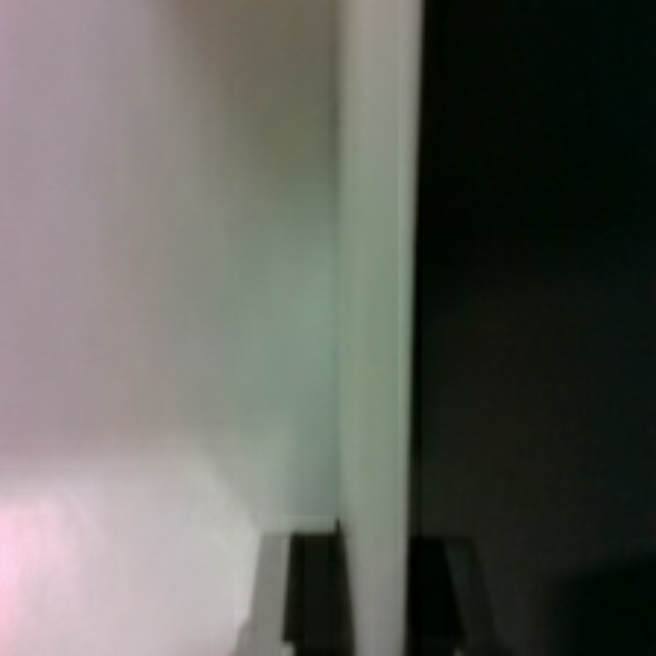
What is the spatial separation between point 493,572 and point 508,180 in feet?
0.162

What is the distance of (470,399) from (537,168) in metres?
0.029

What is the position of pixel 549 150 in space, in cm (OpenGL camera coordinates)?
(4.2, 1.9, -9.1)

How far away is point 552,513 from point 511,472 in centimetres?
1.3

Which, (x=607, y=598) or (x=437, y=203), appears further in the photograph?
(x=607, y=598)

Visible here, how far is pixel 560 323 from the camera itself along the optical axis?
96 millimetres

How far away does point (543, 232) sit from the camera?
93mm

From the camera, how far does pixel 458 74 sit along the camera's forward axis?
86mm

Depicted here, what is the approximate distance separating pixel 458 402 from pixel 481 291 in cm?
1.4

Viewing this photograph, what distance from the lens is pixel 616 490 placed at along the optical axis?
10.6cm

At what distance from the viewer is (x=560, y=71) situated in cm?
8.8

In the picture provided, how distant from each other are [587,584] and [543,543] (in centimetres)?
1.5

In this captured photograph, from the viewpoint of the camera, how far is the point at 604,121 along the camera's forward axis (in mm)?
91

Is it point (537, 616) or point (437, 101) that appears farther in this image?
point (537, 616)

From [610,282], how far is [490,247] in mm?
27

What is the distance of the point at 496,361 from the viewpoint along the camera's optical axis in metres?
0.095

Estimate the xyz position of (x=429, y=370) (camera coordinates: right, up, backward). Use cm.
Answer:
(2.0, -0.6, -9.5)

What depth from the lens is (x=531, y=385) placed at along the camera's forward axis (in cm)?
9.8

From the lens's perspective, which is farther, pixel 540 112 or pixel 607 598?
pixel 607 598

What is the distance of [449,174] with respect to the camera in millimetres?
89

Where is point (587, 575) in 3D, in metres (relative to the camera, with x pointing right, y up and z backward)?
(0.060, -0.033, -0.109)
